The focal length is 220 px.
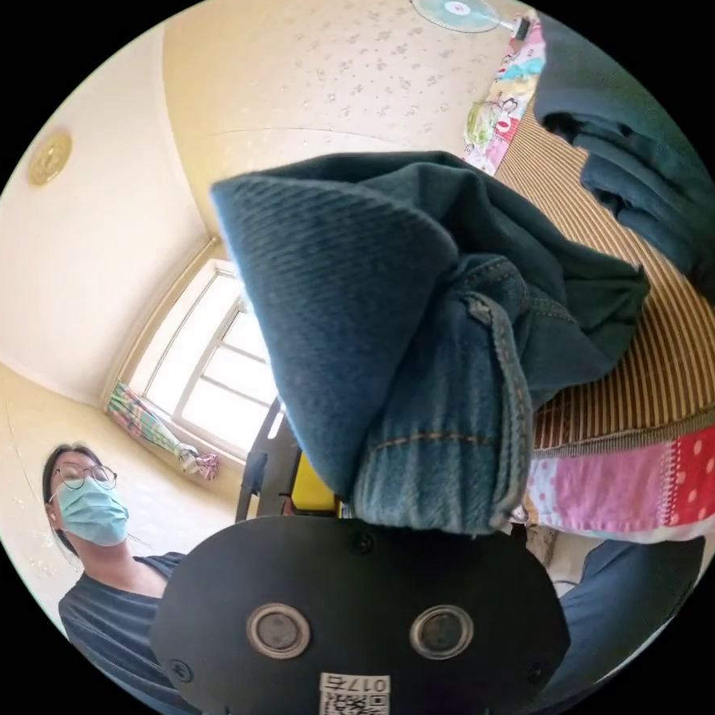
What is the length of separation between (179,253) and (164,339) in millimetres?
980

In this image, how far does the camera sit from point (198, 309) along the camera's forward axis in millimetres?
2071

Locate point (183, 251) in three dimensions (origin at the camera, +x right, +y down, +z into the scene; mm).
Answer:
(-1966, -1231, 1944)

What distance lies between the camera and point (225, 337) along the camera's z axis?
196.8 centimetres

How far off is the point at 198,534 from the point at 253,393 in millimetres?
1222

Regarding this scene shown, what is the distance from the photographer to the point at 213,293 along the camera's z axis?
217.6 centimetres

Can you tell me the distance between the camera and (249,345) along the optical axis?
1.966 meters

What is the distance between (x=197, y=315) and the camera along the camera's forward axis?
2.043 meters

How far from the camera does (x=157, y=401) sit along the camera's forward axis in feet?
5.389

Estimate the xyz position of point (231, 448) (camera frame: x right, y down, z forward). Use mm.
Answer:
(-1004, 708, 1528)

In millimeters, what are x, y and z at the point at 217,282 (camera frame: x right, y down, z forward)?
(-1610, -883, 2241)

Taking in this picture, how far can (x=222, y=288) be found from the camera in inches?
86.92

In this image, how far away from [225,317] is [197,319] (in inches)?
14.72

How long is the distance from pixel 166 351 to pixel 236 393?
1021mm

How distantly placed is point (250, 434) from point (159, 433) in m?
0.743

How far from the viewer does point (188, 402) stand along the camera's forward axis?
1.662m

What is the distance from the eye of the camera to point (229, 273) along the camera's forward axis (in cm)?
223.6
